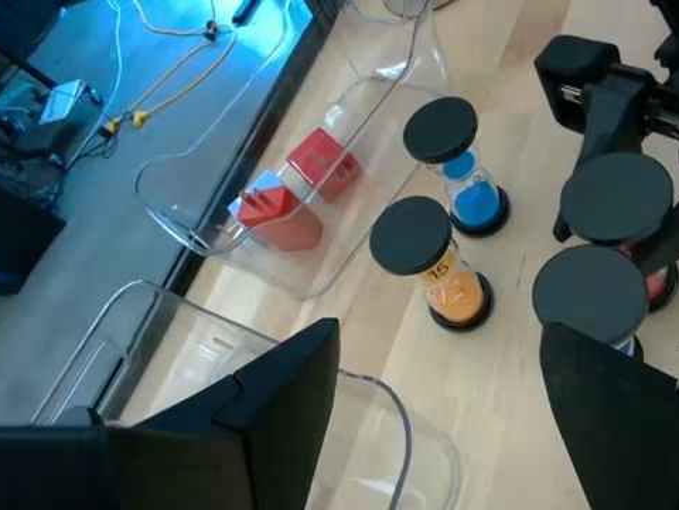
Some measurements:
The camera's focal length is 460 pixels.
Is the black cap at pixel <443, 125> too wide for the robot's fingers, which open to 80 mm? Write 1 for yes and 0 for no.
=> 0
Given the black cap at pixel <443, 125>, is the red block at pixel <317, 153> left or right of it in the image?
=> left
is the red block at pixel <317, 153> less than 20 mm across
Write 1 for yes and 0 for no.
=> 0
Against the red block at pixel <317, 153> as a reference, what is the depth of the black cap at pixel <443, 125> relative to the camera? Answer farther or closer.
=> closer
